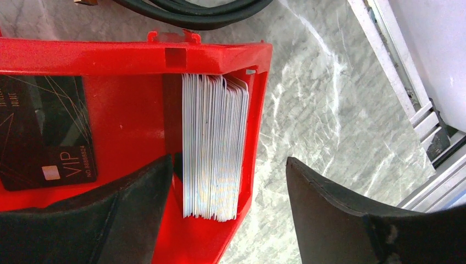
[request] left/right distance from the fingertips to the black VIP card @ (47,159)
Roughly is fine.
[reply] 11 centimetres left
